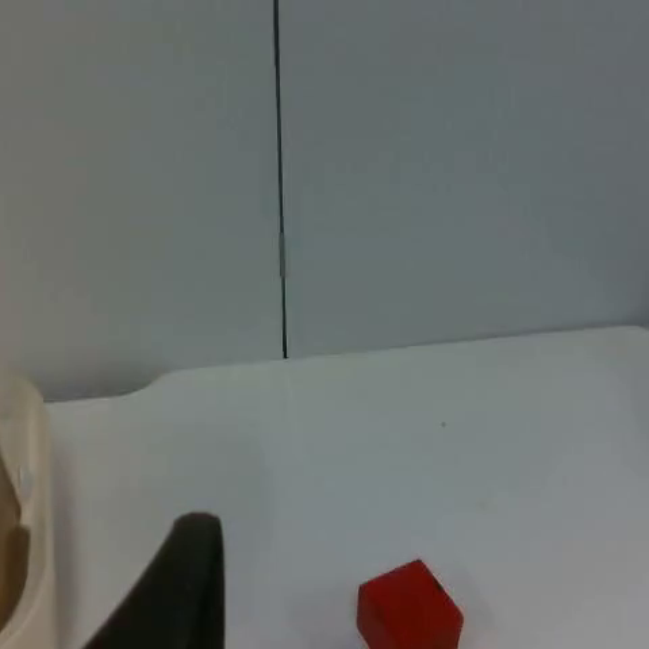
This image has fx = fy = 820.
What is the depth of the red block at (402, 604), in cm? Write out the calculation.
Real size ≈ 6.5 cm
Edges: (357, 604), (454, 604)
Apparent size = 454 − 357 = 97 px
Depth = focal length × real size / apparent size = 820 × 6.5 / 97 = 54.9 cm
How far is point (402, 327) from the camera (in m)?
0.81
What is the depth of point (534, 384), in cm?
78.0
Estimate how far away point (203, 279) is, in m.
0.75
